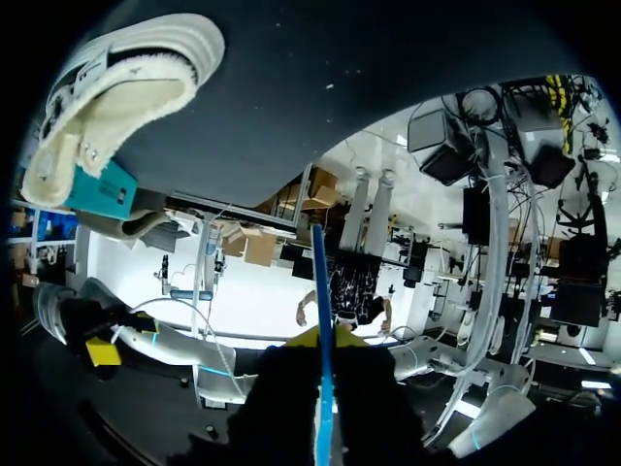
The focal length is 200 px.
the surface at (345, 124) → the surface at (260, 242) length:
1.7m.
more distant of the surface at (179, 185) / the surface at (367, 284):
The surface at (367, 284).
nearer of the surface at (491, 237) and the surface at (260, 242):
The surface at (491, 237).
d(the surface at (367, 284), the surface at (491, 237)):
1.1m.
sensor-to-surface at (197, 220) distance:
1.3m.
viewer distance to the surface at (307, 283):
3.5m.
